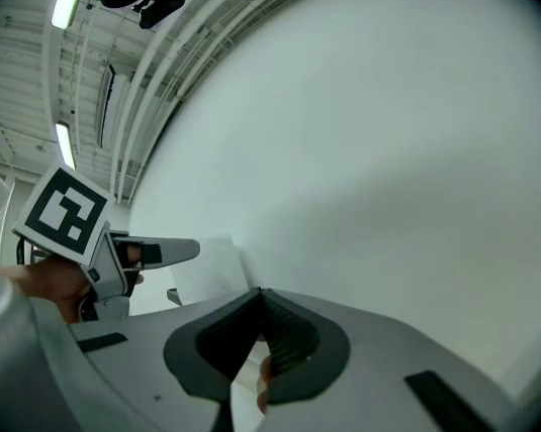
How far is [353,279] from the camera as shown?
0.180 metres

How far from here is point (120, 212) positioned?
2926 millimetres

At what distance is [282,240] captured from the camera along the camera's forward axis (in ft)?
0.840

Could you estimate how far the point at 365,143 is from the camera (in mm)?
195

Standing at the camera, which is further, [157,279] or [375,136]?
[157,279]

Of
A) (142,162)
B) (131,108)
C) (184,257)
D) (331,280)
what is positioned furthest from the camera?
(142,162)

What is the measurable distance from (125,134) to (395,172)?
2.547 m

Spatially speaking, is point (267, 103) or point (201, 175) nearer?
point (267, 103)

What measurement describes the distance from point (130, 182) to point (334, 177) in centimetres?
362.9

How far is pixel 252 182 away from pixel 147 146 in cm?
235.3

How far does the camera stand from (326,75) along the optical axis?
0.826 ft

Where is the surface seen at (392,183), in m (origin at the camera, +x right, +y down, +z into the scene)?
(0.159, -0.041, 0.169)

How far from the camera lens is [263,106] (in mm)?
361

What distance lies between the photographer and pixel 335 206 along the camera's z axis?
212 millimetres

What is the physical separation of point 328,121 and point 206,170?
0.403m

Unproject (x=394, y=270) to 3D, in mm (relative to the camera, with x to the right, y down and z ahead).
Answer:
(151, 65, 153)

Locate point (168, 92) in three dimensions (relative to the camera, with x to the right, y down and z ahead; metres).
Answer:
(-1.017, -1.259, 1.091)

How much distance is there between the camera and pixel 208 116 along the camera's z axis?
0.607 m

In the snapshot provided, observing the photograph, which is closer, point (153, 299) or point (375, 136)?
point (375, 136)

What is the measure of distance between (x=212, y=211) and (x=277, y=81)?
0.418 meters

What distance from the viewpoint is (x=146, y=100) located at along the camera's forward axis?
99.8 cm

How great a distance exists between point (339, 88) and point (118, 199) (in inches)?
179.82

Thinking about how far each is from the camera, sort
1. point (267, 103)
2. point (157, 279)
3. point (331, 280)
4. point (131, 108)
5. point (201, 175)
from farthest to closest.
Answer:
point (131, 108), point (157, 279), point (201, 175), point (267, 103), point (331, 280)
